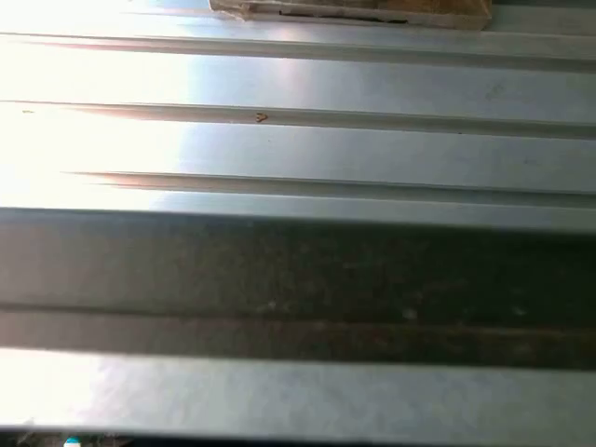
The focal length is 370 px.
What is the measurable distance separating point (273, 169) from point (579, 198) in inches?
6.96

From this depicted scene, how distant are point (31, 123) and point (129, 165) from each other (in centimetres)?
6.2

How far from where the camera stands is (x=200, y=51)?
0.212 meters

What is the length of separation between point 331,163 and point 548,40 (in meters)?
0.148

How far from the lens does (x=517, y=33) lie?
0.215m

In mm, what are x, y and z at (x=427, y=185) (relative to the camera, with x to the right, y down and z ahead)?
(75, -24, 209)

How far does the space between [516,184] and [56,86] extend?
0.882 ft

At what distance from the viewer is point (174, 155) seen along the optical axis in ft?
0.688

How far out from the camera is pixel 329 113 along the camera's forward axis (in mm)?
211

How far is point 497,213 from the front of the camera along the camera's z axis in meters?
0.208

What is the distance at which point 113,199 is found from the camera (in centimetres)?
20.9

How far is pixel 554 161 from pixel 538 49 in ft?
0.219

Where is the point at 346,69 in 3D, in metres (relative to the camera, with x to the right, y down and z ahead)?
(0.029, -0.091, 0.212)

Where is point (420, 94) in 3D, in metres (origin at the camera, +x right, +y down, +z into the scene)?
(0.072, -0.076, 0.211)

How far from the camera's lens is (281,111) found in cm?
21.1

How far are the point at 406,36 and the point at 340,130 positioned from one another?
0.223 feet

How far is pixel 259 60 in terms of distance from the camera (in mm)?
212

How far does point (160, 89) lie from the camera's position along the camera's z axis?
210mm
